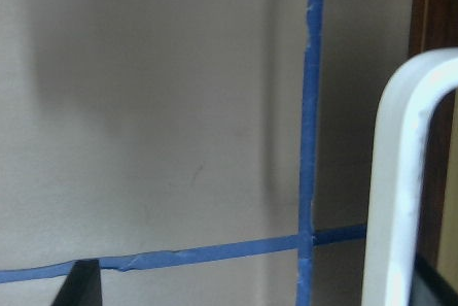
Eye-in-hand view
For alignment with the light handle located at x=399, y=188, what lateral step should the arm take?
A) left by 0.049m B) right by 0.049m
B)
